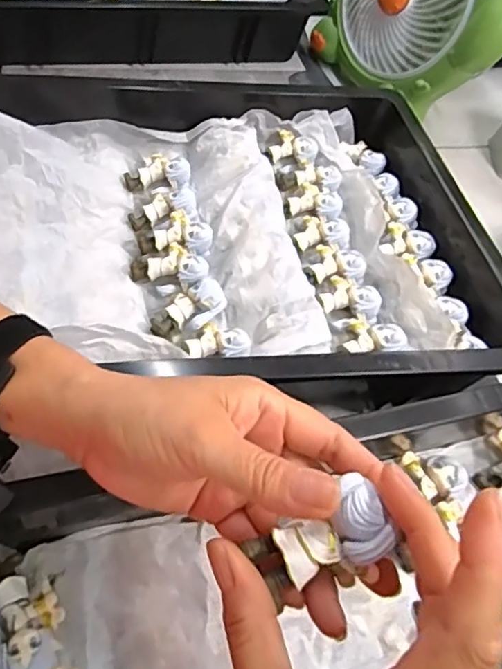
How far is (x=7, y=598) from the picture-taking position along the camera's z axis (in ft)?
1.031

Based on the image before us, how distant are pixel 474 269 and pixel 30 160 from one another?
0.395 meters

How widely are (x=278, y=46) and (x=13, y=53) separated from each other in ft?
1.093

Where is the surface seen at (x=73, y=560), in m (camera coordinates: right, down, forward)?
(-0.106, 0.125, 0.341)

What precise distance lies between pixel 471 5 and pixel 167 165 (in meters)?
0.330

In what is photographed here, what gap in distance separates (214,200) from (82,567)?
0.972 ft

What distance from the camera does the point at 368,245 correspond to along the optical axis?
494 millimetres

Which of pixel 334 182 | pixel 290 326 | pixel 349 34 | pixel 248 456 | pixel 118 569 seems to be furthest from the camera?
pixel 349 34

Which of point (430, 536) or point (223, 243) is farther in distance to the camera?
point (223, 243)

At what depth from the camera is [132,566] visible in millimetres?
346

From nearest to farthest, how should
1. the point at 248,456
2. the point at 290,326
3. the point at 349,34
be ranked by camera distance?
the point at 248,456, the point at 290,326, the point at 349,34

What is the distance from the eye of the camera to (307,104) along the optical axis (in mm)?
532

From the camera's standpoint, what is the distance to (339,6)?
0.647 m

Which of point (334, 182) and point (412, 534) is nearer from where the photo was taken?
point (412, 534)

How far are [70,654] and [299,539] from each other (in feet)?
0.548

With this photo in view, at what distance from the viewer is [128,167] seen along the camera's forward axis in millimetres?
507

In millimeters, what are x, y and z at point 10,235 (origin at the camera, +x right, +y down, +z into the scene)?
(-199, -82, 422)

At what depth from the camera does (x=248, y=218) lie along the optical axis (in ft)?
1.560

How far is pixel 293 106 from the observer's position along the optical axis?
1.746 ft

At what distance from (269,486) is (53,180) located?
33.1 cm

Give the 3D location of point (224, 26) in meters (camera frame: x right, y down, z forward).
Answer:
(-0.029, -0.363, 0.596)

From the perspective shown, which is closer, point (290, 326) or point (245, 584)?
point (245, 584)

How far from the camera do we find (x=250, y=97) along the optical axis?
0.526 meters
